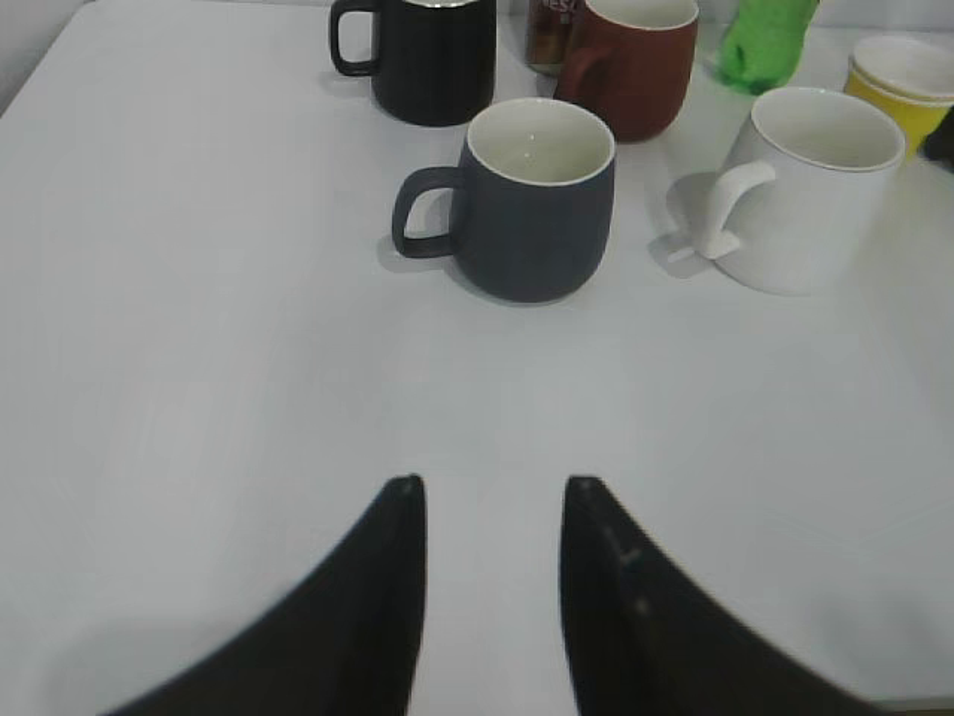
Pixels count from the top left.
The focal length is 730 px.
**The charcoal-black mug sideways from the fingers: how far? No need to be exact.**
Right by 2 centimetres

**After going 40 centimetres forward, am I still short of the charcoal-black mug?**
Nope

**up or down, end-effector frame, gripper line to the charcoal-black mug, how far
No need to be exact.**
Up by 1 centimetre

